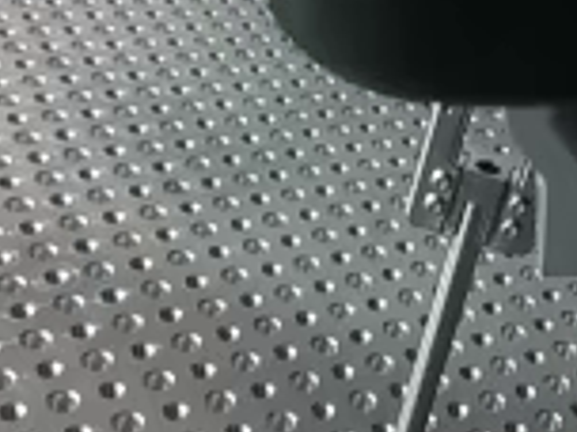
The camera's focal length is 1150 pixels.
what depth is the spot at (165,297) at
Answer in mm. 403
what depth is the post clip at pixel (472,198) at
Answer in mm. 271
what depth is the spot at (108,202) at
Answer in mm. 444
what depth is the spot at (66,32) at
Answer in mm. 549
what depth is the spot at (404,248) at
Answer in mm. 451
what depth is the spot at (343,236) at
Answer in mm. 448
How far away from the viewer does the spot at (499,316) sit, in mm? 420
